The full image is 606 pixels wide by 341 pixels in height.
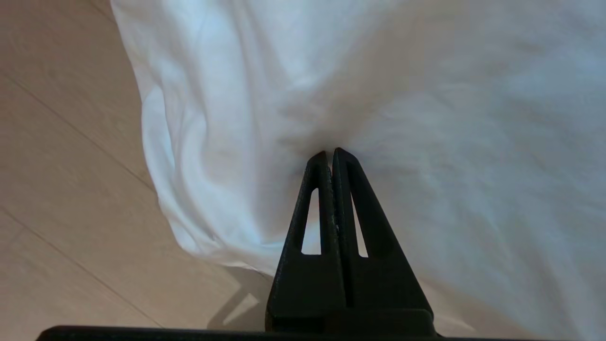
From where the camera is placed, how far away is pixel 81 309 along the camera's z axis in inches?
25.34

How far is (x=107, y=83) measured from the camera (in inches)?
24.38

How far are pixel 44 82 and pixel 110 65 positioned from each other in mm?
138

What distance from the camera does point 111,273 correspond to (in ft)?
2.098

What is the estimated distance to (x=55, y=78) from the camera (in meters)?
0.618

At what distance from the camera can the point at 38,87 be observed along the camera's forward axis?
619 millimetres

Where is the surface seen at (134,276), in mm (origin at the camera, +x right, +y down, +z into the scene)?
(-352, 214, 640)

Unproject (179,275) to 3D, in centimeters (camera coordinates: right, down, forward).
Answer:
(-25.9, 21.3, 64.2)

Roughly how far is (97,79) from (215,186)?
62.8 cm

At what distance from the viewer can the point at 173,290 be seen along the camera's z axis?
2.111ft

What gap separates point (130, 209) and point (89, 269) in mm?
155

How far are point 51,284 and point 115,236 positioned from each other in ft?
0.565

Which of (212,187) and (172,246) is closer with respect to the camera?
(212,187)

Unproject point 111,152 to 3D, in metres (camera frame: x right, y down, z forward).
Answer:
(-0.392, -0.042, 0.628)

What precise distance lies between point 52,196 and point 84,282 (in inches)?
7.44

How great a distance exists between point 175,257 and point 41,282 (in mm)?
286

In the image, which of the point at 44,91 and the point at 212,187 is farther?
the point at 44,91

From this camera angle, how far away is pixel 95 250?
63.7 cm

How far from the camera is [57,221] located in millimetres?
634

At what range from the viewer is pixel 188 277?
0.643 meters

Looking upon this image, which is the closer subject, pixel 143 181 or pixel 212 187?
pixel 212 187
